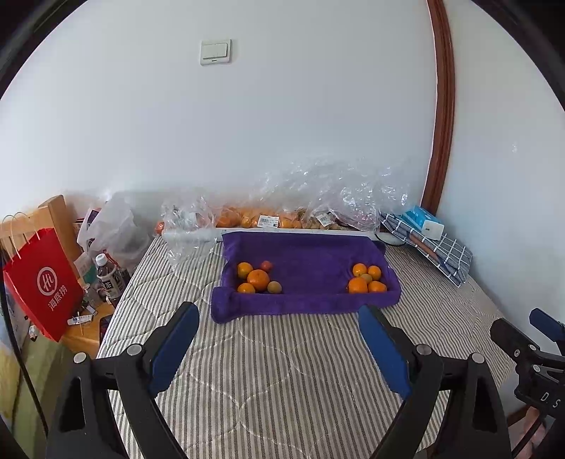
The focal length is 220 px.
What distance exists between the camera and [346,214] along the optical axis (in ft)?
1.907

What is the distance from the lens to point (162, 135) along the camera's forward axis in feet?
1.691

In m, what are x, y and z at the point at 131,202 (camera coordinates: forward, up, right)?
(0.601, 0.143, -0.499)

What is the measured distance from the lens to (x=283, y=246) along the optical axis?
1.695ft

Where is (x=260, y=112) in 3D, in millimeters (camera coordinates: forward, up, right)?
(529, 372, -53)

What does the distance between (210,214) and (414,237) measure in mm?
523

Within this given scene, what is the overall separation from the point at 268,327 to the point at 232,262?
0.145 meters

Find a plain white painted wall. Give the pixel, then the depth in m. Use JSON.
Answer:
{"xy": [283, 124], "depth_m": 0.554}

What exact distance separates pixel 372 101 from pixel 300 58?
261mm

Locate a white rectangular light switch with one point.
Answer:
[215,52]

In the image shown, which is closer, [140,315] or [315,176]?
[140,315]

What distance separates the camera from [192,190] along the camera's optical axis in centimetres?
61.8

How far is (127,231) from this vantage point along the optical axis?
0.524 meters

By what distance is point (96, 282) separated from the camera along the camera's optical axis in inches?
20.34

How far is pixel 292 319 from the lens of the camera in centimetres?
35.3

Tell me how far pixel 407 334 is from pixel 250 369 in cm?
27.9

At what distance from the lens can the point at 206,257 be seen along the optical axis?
0.486 m

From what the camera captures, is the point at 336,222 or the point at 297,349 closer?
the point at 297,349

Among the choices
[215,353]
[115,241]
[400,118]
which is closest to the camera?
[215,353]
